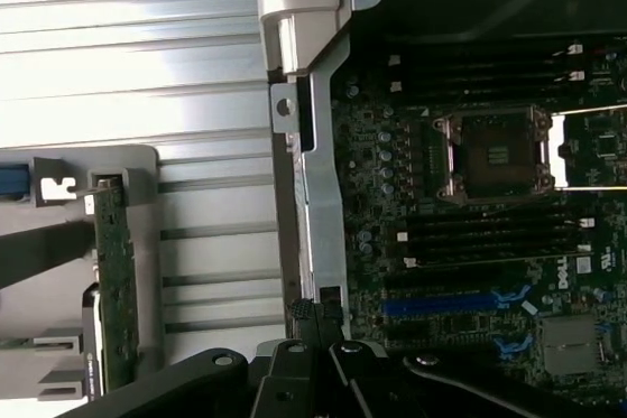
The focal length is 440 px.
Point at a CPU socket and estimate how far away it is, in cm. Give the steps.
Position in the image: (497, 148)
Edges: (445, 158), (546, 152)
Apparent size = sqrt((546 - 445)**2 + (158 - 152)**2) = 101 px
Actual size ~ 8.2 cm
Distance from the camera = focal length * actual size / apparent size = 440 * 8.2 / 101 = 35.7 cm
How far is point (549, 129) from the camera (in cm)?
34.9
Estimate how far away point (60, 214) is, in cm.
36.5
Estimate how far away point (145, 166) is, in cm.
36.5
